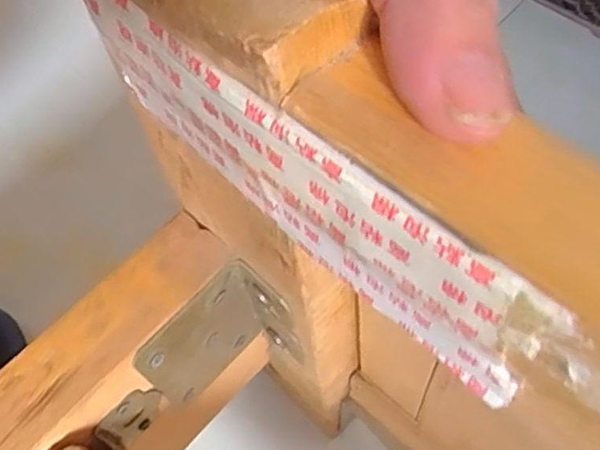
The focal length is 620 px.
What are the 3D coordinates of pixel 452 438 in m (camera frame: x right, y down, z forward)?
(0.082, 0.114, 0.329)

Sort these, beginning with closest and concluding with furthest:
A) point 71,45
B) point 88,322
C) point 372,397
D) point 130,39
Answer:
point 130,39 < point 88,322 < point 372,397 < point 71,45

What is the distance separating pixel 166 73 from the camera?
16.4 cm

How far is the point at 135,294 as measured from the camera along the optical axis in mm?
269

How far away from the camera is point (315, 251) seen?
17.3cm

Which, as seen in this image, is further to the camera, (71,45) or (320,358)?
(71,45)

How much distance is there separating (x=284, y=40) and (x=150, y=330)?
168mm

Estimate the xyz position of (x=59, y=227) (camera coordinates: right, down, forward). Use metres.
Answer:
(-0.234, 0.002, 0.619)

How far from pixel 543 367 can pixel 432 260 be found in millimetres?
35

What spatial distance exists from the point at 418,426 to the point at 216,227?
0.176 m

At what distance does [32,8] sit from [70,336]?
5.246 ft

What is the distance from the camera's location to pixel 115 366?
0.826 feet

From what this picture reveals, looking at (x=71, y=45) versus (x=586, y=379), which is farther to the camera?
(x=71, y=45)

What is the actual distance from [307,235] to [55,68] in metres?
1.740

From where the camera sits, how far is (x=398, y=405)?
0.361 m

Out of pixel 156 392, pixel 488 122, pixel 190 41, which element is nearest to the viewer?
pixel 488 122

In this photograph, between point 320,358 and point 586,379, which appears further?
point 320,358

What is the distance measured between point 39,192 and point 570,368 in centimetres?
59.2

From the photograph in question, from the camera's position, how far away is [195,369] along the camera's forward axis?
1.011 feet

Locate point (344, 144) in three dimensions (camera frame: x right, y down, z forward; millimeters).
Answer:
(9, -17, 128)

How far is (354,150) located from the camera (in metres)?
0.127

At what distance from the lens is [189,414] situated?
0.340m

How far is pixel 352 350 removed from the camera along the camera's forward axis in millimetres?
341
